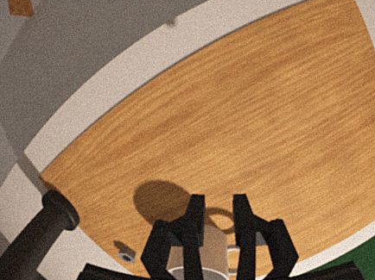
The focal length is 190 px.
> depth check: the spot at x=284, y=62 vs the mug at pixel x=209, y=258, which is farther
the mug at pixel x=209, y=258
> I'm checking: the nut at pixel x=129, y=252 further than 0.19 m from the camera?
yes
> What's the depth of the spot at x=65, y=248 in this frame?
0.402 m
